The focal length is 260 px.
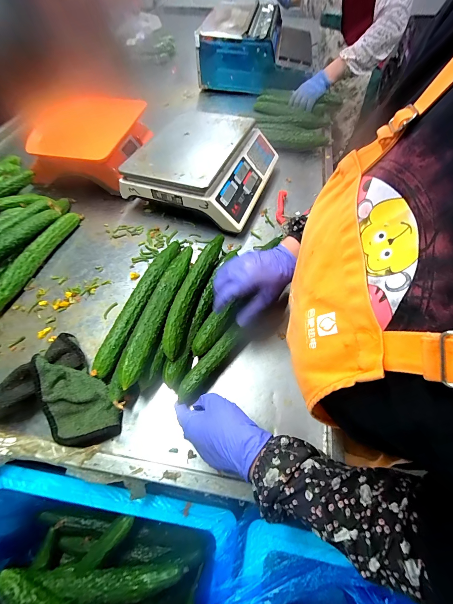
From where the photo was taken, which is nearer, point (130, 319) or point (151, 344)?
point (151, 344)

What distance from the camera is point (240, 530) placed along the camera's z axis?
37.7 cm

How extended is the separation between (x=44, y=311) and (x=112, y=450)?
12.03 inches

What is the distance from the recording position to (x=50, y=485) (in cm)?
39.7

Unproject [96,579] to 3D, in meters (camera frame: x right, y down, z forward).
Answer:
(-0.183, 0.394, 0.381)

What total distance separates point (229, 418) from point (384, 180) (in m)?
0.29

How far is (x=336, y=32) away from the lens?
0.84 meters

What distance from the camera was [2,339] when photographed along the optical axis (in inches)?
19.43

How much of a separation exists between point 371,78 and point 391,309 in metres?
1.20

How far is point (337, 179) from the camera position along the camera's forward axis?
0.24 m

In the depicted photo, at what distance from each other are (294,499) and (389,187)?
29.8 centimetres

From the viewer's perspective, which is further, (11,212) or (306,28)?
(306,28)

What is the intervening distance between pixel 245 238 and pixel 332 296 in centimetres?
42.4

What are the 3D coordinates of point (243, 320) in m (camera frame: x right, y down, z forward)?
(0.029, 0.028, 0.406)

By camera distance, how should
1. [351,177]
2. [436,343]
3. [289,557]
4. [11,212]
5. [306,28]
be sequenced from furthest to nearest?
[306,28] → [11,212] → [289,557] → [351,177] → [436,343]

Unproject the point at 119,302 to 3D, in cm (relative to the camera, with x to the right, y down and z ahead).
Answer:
(-21.4, 0.0, 52.8)

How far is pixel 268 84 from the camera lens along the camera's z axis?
0.94 meters

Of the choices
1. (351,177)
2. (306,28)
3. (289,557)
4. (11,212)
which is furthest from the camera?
(306,28)

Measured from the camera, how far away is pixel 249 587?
34.2 cm

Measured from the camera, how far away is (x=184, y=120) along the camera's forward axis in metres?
0.68

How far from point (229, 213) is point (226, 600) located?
0.62m

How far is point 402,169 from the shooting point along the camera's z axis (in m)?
0.17
